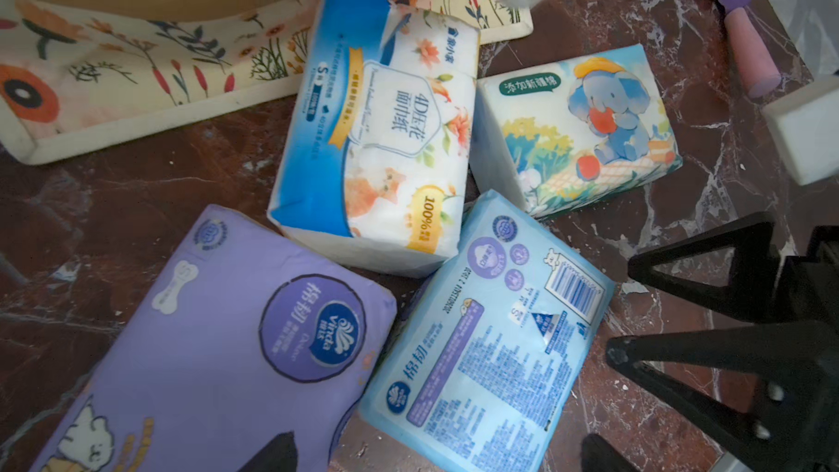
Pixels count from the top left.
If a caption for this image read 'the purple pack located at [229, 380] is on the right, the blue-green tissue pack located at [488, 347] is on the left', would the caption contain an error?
yes
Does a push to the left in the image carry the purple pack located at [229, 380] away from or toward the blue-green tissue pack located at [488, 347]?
away from
